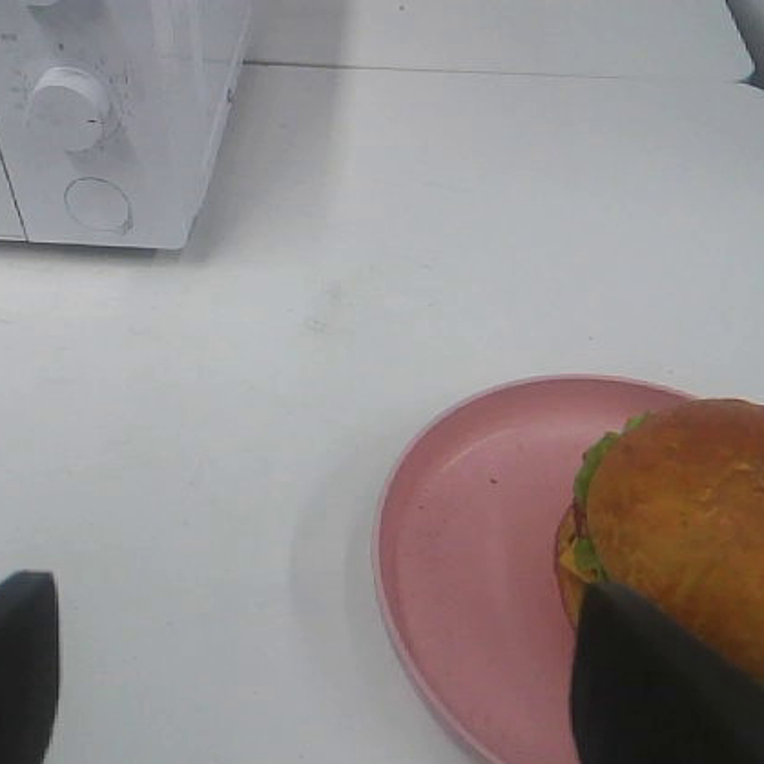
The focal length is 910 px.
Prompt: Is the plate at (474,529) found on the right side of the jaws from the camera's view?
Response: Yes.

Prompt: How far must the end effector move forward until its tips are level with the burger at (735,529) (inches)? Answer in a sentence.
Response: The remaining forward travel before the fingers are even with the burger at (735,529) is 5.9 inches.

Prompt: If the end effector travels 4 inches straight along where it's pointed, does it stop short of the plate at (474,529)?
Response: Yes.

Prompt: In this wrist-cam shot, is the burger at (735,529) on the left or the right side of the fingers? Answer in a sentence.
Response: To bring the tool in line with the burger at (735,529), nudge it right.

